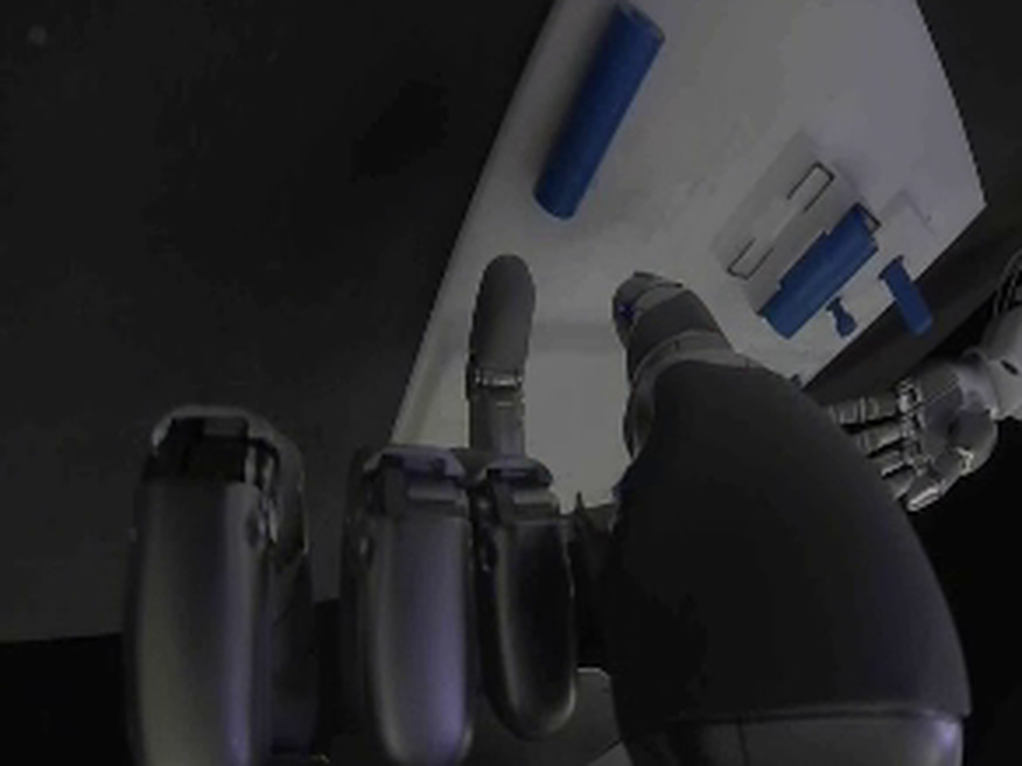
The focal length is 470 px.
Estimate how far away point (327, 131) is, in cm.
10.7
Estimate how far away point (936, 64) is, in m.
0.157
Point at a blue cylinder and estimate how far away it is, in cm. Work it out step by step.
Pixel: (631, 43)
Edge pixels: (547, 207), (642, 16)
Apparent size = √((642 - 547)² + (207 - 16)²) = 213 px
Actual size ≈ 5.0 cm
Distance from the camera = focal length · actual size / apparent size = 470 · 5.0 / 213 = 11.0 cm
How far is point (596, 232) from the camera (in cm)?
16.7
